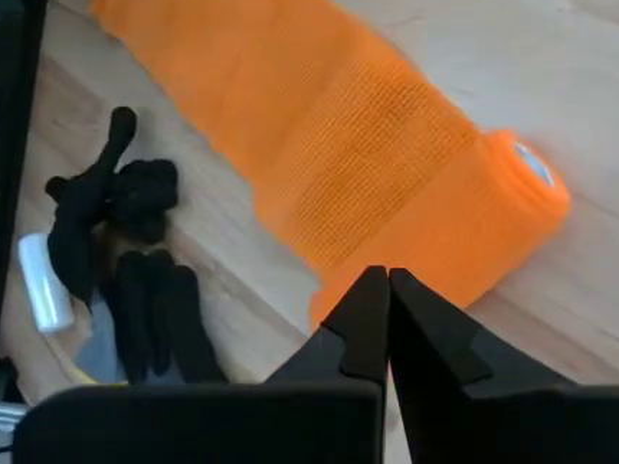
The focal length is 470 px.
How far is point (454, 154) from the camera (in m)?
0.18
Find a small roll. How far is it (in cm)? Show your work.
Location: (49, 297)
Edge pixels: (31, 235), (58, 330)
Size in pixels = √((58 − 31)² + (330 − 235)²) = 99 px
True size ≈ 7.9 cm
Distance = focal length × true size ÷ size in pixels = 470 × 7.9 ÷ 99 = 37.5 cm
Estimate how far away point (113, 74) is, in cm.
31.6
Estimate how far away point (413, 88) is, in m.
0.19
